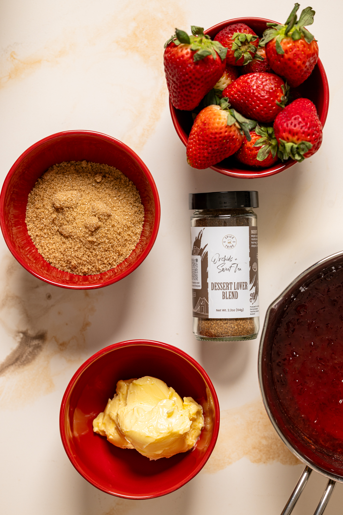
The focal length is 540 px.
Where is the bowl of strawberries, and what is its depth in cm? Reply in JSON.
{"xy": [247, 94], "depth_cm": 36.8}
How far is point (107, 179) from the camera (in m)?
0.414
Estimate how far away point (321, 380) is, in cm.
39.3
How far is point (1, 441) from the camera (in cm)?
43.5
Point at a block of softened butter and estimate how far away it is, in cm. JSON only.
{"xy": [151, 419], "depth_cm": 38.6}
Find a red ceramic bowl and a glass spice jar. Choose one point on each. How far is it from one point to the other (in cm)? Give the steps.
Red ceramic bowl: pixel (305, 89), depth ≈ 39.4 cm
Glass spice jar: pixel (224, 265), depth ≈ 38.5 cm
Difference across the image ≈ 14.2 cm
Depth difference = 39.4 - 38.5 = 0.9 cm
Total distance = √(difference across the image² + depth difference²) = √(14.2² + 0.9²) = 14.2 cm
